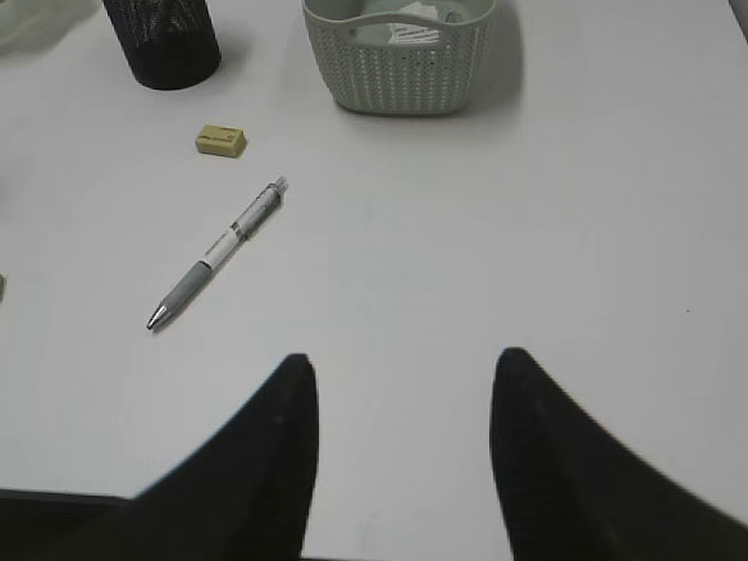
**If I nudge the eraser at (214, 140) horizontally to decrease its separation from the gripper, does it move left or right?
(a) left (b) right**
(b) right

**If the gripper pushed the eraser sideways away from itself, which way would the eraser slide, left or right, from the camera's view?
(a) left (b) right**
(a) left

